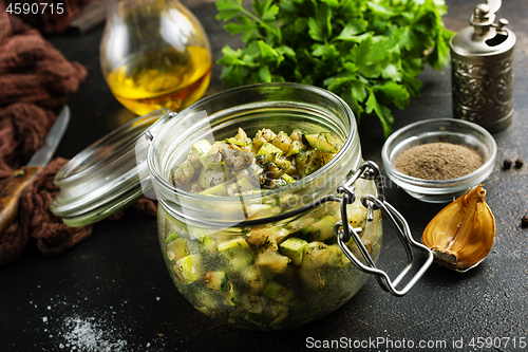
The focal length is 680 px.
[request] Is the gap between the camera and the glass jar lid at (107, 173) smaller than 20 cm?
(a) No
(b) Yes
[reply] a
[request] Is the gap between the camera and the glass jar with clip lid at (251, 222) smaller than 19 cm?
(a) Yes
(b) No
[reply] b
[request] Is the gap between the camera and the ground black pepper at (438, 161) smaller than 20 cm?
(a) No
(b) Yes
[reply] a
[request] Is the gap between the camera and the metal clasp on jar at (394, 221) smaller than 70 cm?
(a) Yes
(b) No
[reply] a
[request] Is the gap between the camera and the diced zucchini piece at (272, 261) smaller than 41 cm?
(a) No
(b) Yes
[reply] b
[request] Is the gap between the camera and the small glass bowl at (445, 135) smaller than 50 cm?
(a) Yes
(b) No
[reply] a
